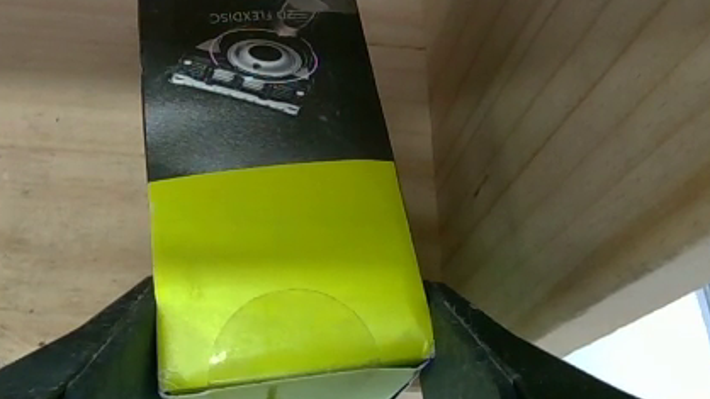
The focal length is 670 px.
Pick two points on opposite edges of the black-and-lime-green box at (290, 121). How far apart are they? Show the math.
Real size ≈ 5.1 cm
Endpoints: (147, 130), (381, 116)
Size in the image = √((381 − 147)² + (130 − 116)²) = 234 px
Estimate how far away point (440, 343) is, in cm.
12.2
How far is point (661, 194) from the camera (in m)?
0.117
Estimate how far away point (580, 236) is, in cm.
14.5
